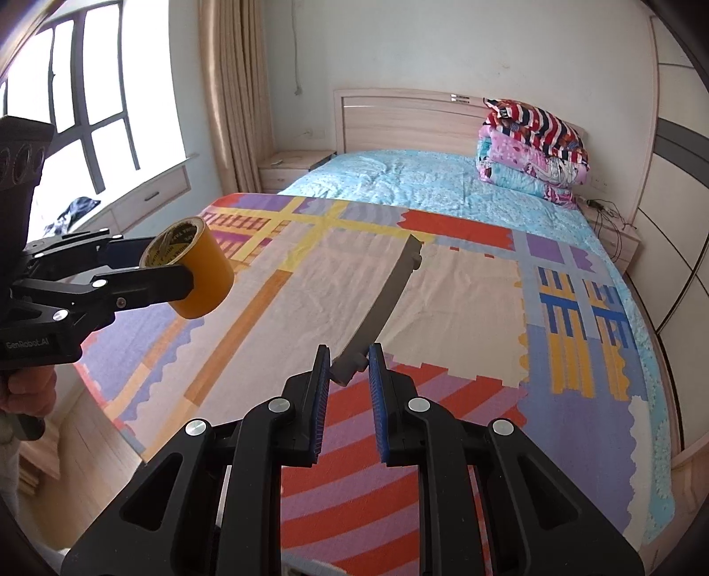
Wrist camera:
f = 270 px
<question>is there a long flat grey strip here</question>
<answer>Yes.</answer>
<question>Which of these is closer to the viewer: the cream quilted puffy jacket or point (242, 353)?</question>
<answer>No cream quilted puffy jacket in view.</answer>
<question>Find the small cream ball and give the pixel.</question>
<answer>Can't see any small cream ball.</answer>
